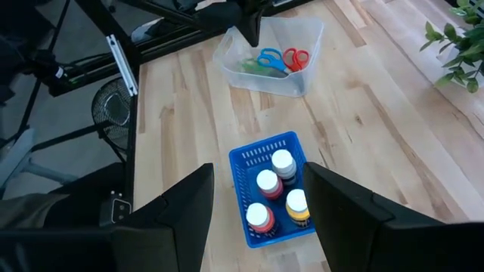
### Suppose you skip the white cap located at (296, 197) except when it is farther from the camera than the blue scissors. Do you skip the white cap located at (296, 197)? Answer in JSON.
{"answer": "yes"}

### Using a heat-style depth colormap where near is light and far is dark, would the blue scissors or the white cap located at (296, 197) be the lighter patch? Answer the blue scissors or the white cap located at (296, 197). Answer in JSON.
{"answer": "the white cap"}

